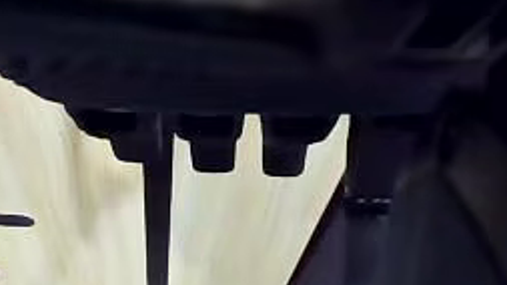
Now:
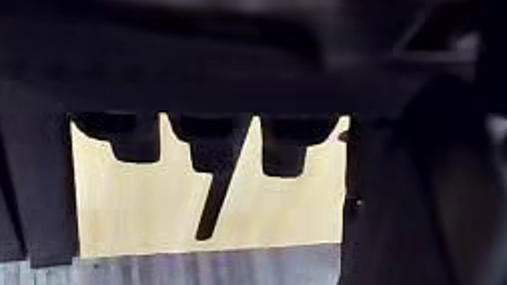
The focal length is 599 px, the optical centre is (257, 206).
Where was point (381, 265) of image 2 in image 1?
on the gripper
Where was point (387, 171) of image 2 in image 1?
on the gripper
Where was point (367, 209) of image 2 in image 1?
on the gripper
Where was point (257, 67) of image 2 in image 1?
on the gripper
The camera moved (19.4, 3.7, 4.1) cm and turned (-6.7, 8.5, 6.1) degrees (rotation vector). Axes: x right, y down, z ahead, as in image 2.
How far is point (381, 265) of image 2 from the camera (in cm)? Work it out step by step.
Same point in image 1: it moves with the camera, so can't triangulate
Depth by eye: about 6.7 cm
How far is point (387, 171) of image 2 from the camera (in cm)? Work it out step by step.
Same point in image 1: it moves with the camera, so can't triangulate
Depth by eye: about 6.7 cm
